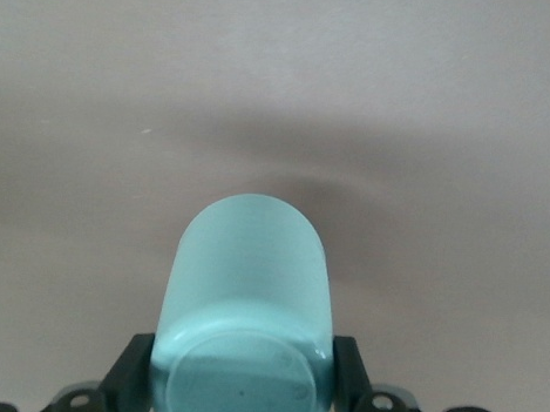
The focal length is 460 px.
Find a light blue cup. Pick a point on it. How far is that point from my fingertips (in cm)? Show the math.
Where the fingertips would meet: pixel (247, 358), depth ~ 16.4 cm
Light blue cup: pixel (242, 352), depth ~ 12.7 cm
Ahead = object depth - fingertip depth = 12.7 - 16.4 = -3.7 cm
Right of the fingertips ~ 0.1 cm
Down from the fingertips ~ -1.5 cm
Total distance = sqrt(ahead**2 + right**2 + down**2) = sqrt((-3.7)**2 + 0.1**2 + (-1.5)**2) = 4.0 cm
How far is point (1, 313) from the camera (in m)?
0.42
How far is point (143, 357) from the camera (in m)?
0.14
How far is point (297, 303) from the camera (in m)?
0.14
